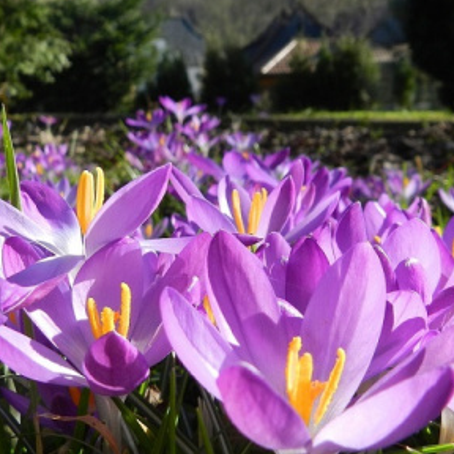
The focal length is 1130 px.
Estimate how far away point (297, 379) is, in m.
0.20
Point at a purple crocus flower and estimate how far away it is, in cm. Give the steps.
Location: (303, 364)
Edges: (164, 292), (410, 434)
Size in pixels = sqrt((410 - 164)^2 + (434 - 292)^2) = 284 px
True size ≈ 5.1 cm
Depth = focal length * true size / size in pixels = 1130 * 5.1 / 284 = 20.3 cm
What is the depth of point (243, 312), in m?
0.20
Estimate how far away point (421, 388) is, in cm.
19.8
